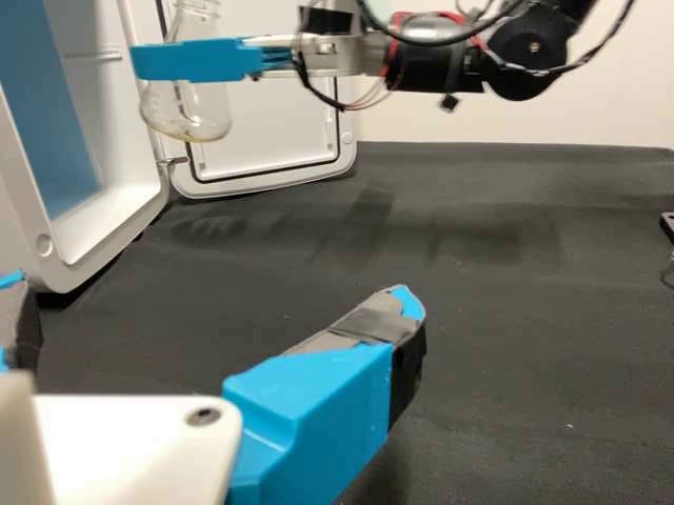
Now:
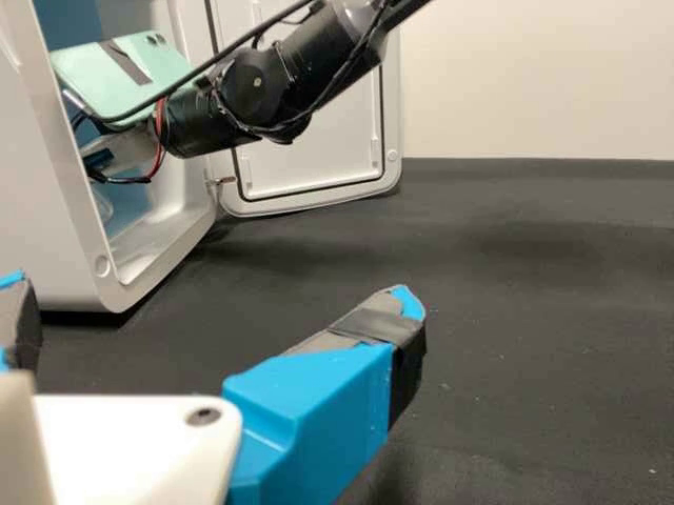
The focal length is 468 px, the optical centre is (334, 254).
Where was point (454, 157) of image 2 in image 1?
[409, 141]
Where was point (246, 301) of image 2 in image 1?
[199, 281]
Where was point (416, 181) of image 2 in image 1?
[371, 164]
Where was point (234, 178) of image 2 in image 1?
[186, 158]
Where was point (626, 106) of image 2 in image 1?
[569, 94]
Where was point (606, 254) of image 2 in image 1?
[545, 233]
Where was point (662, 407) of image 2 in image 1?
[589, 370]
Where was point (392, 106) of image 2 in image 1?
[346, 88]
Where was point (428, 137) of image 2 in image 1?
[383, 121]
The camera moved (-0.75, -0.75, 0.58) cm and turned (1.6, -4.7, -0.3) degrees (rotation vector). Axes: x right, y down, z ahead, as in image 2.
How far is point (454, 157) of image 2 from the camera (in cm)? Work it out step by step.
Match in image 1: (409, 141)
Lens distortion: small
With the camera's turn undone = (409, 141) rotated by (-1.6, 4.7, 0.3) degrees = (449, 153)
Disparity in x = 449 - 454 = -5 px, too small to triangulate
Depth by eye ≈ 86.0 cm
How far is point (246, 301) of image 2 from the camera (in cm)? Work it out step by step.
Match in image 1: (199, 281)
Lens distortion: small
With the camera's turn undone = (199, 281) rotated by (-1.6, 4.7, 0.3) degrees = (239, 293)
Disparity in y = 293 - 301 = -8 px, too small to triangulate
Depth by eye ≈ 45.0 cm
